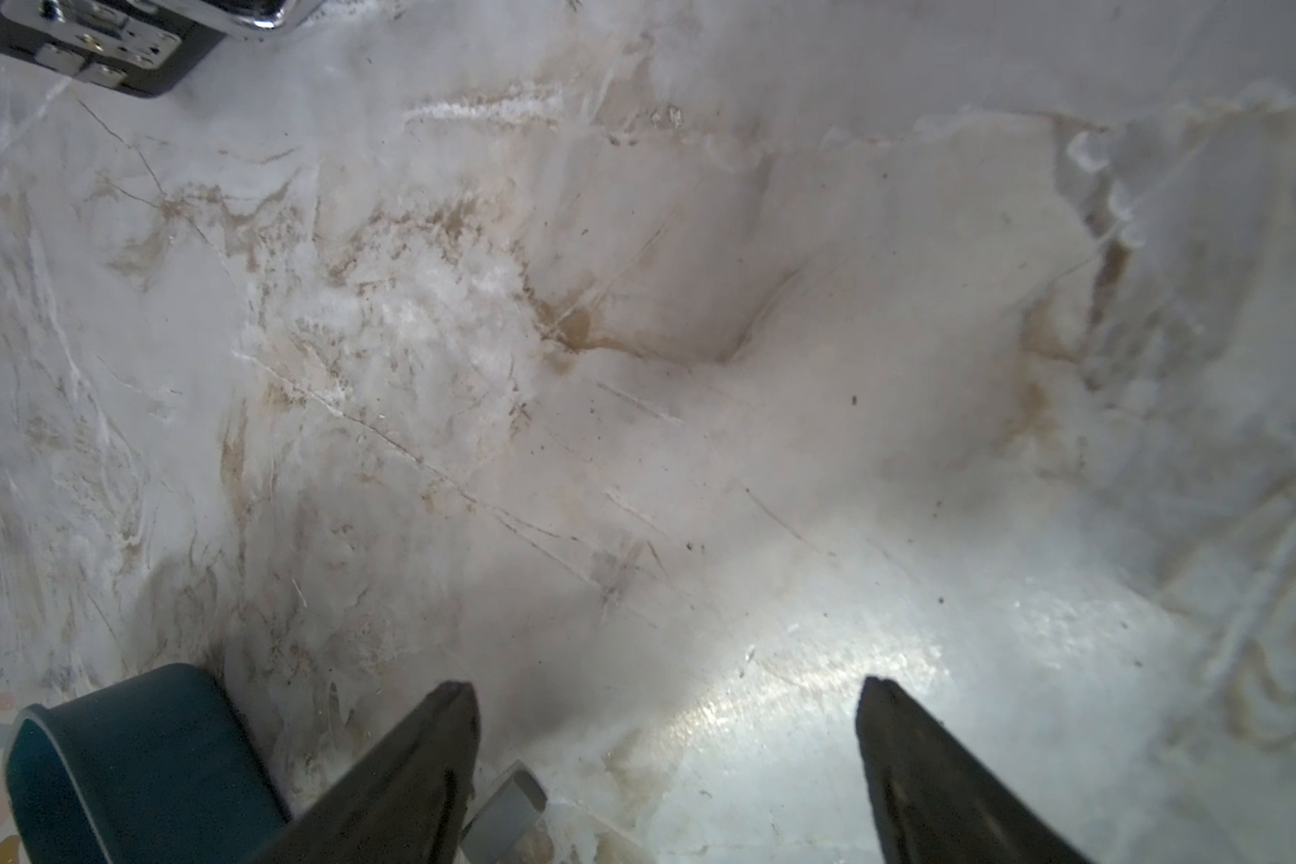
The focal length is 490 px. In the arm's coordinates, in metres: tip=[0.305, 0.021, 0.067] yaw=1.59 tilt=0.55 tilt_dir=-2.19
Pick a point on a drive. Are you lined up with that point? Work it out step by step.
Drive: pixel (505, 811)
Where the gripper would land: (755, 585)
Offset right in the image ≈ -0.101 m
Offset up in the image ≈ -0.112 m
Image right, in the arm's axes = (cos(yaw), sin(yaw)) = (cos(1.59), sin(1.59)) = (-0.019, 1.000)
Image up, in the arm's axes = (-sin(yaw), cos(yaw)) = (-1.000, -0.019)
Move = offset right · image right + offset up · image up = -0.101 · (-0.019, 1.000) + (-0.112) · (-1.000, -0.019) = (0.114, -0.099) m
New position = tip + move = (0.305, 0.021) + (0.114, -0.099) = (0.419, -0.078) m
Distance to move = √(0.114² + (-0.099)²) = 0.151 m
Lined up (within 0.02 m)? 0.151 ≥ 0.02, so no
